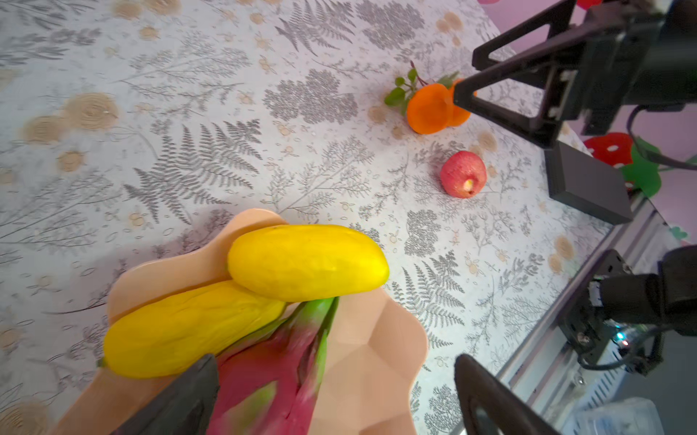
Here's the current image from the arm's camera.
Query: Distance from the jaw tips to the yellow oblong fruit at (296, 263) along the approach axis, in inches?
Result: 3.4
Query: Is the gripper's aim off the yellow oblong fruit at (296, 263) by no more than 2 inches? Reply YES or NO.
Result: YES
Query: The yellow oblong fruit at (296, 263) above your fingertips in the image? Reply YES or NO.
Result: YES
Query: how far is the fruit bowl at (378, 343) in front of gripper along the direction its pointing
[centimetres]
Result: 9.9
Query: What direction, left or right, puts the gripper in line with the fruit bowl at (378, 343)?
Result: right
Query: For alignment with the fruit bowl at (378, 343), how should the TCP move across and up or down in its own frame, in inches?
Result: right by 1.5, then down by 4.3
